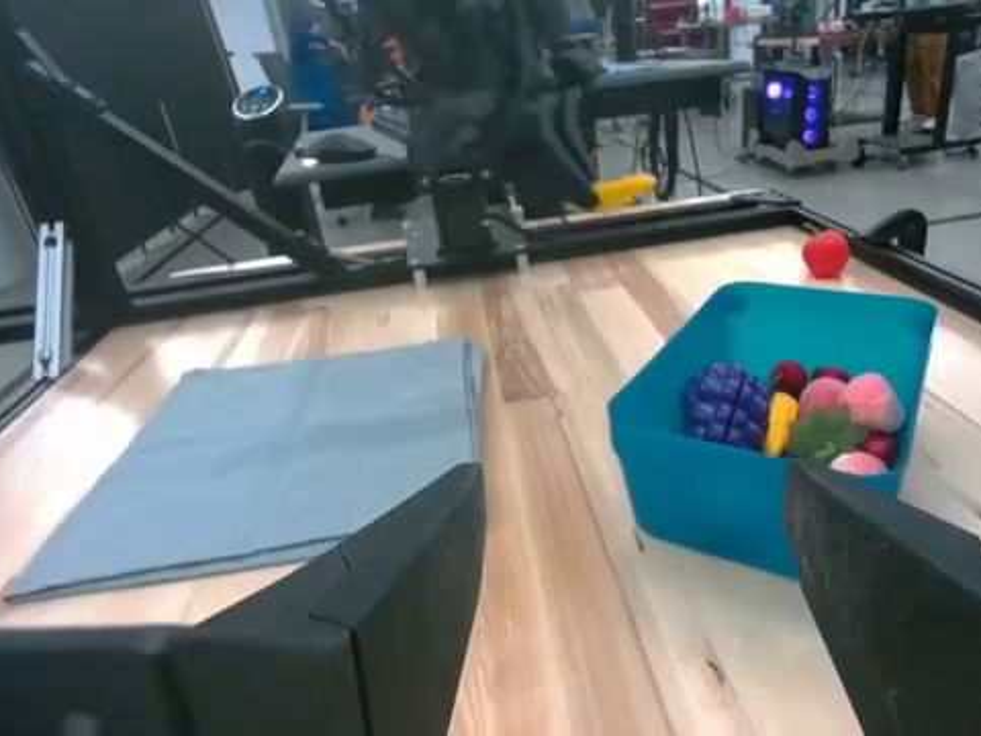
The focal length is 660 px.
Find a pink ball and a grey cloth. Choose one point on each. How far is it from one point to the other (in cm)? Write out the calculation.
Pink ball: at (871, 401), depth ≈ 34.0 cm
Grey cloth: at (281, 450), depth ≈ 41.4 cm
Difference across the image ≈ 33.9 cm
Depth difference = 41.4 - 34.0 = 7.4 cm
Distance = sqrt(difference across the image^2 + depth difference^2) = sqrt(33.9^2 + 7.4^2) = 34.7 cm
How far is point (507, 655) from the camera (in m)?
0.27
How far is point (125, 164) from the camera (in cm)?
62.8
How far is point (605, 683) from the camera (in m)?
0.25
